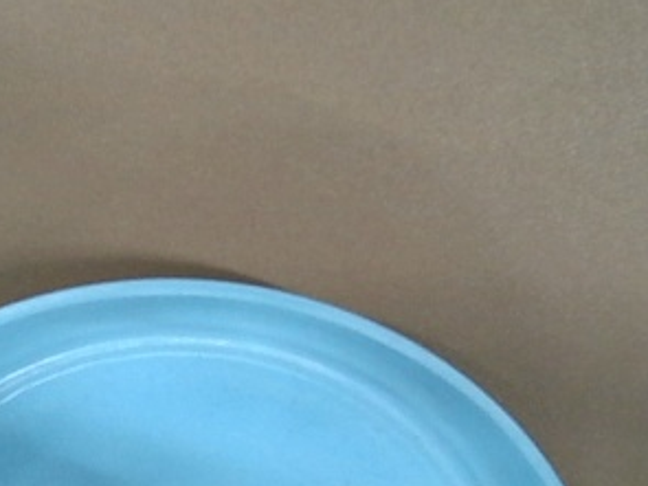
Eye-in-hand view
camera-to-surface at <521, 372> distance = 8.1 inches
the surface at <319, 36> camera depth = 7.4 inches
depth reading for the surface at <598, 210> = 7.9 inches
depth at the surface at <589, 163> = 7.8 inches
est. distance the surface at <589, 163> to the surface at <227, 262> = 3.3 inches
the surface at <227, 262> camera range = 7.6 inches
